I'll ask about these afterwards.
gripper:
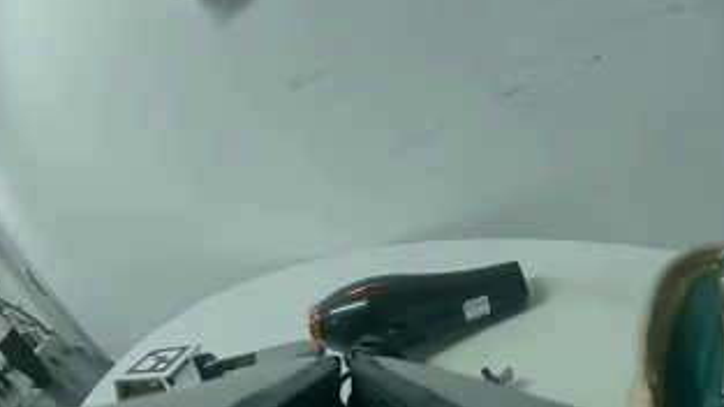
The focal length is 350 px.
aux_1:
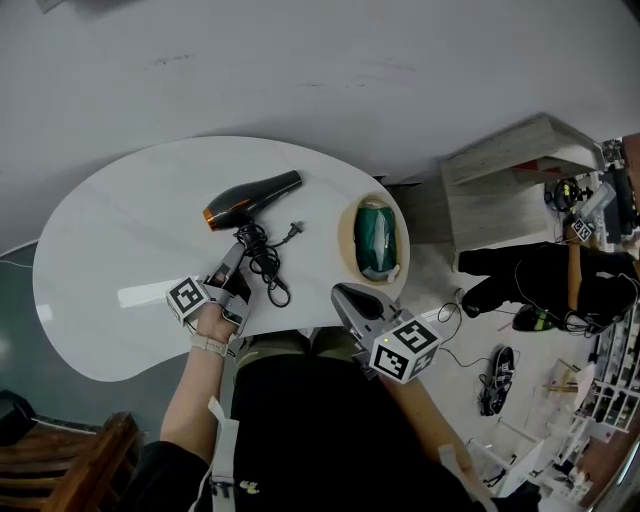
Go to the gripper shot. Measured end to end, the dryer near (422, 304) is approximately twenty-four centimetres.
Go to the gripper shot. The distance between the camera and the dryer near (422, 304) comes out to thirty-five centimetres.
